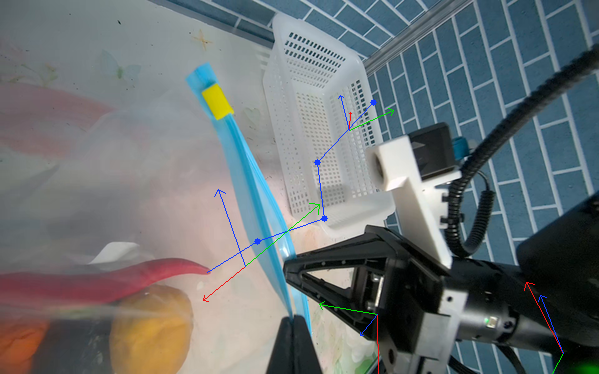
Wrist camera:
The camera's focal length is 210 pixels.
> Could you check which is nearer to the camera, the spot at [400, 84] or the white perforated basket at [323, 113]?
The white perforated basket at [323, 113]
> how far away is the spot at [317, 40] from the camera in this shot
39.3 centimeters
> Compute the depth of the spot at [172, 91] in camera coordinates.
31.3 centimeters
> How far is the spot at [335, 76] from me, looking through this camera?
49.2 centimeters
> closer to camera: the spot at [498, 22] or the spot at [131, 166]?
The spot at [131, 166]
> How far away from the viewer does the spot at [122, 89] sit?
27.3 centimeters
